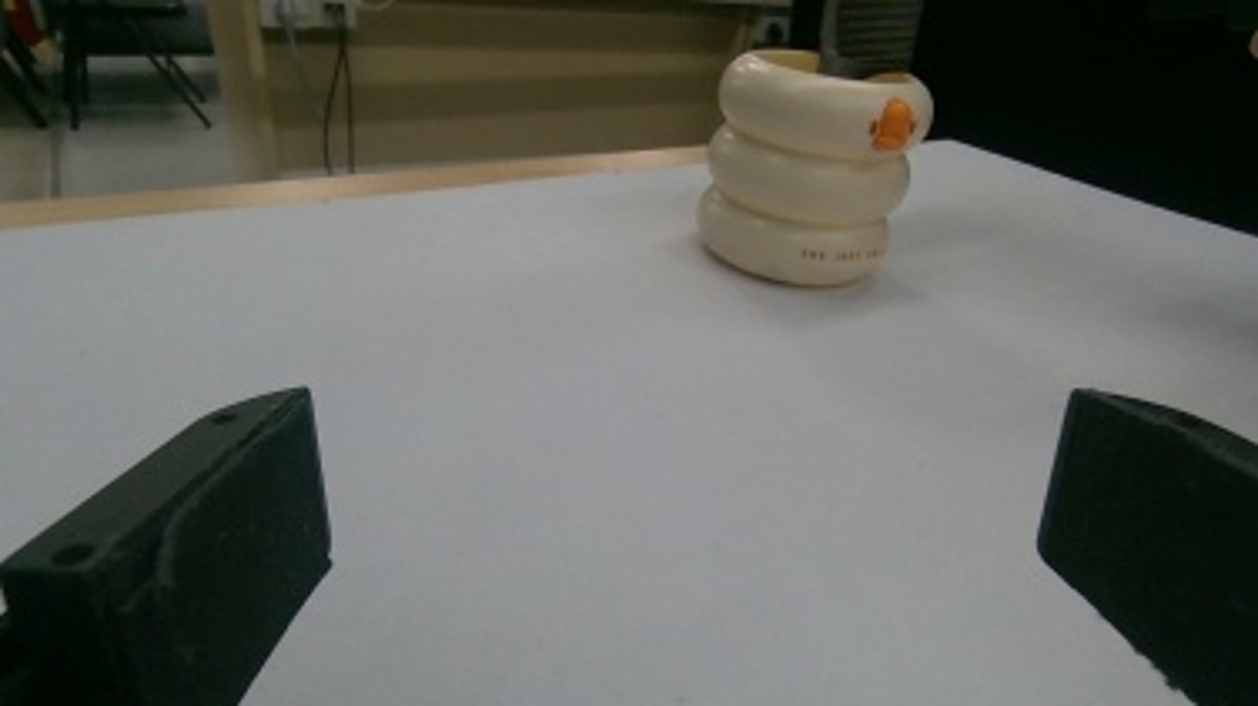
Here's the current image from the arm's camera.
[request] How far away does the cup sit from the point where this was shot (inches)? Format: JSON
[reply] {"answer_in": 13.3}
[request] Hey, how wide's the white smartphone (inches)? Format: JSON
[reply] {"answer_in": null}
